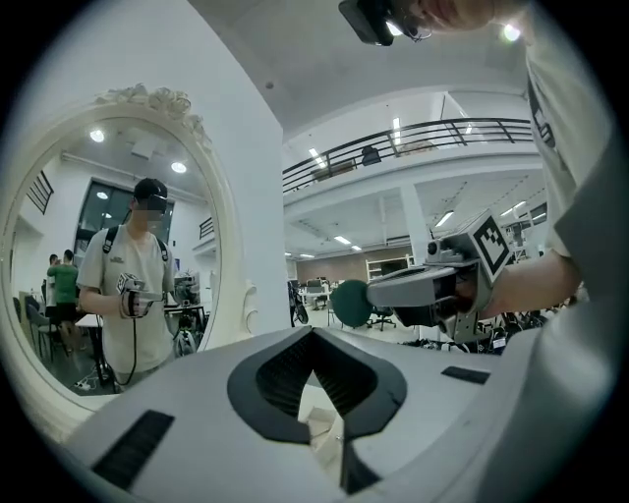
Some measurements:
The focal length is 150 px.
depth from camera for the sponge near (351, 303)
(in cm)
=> 16.0 cm.
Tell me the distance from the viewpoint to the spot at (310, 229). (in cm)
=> 381.2 cm.
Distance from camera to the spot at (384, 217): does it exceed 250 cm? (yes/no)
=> Yes.
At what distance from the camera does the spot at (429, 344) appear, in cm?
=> 143.7 cm.
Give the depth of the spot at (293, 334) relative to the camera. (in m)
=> 0.094 m.
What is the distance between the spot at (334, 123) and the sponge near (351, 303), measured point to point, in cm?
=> 465.2 cm.
